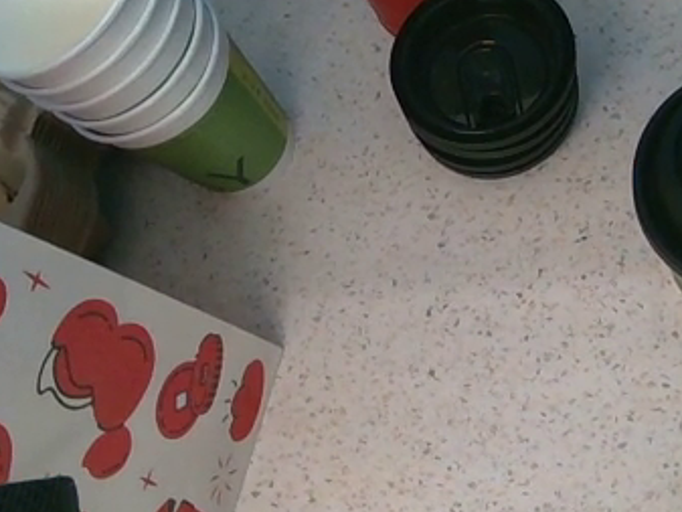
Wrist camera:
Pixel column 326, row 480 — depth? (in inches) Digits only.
15.9
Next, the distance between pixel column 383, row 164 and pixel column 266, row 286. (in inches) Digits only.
3.7
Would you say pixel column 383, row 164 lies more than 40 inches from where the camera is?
no
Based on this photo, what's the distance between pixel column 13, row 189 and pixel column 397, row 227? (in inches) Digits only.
8.5
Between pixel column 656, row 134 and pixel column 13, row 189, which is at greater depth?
pixel column 13, row 189
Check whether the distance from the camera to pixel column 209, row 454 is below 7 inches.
no
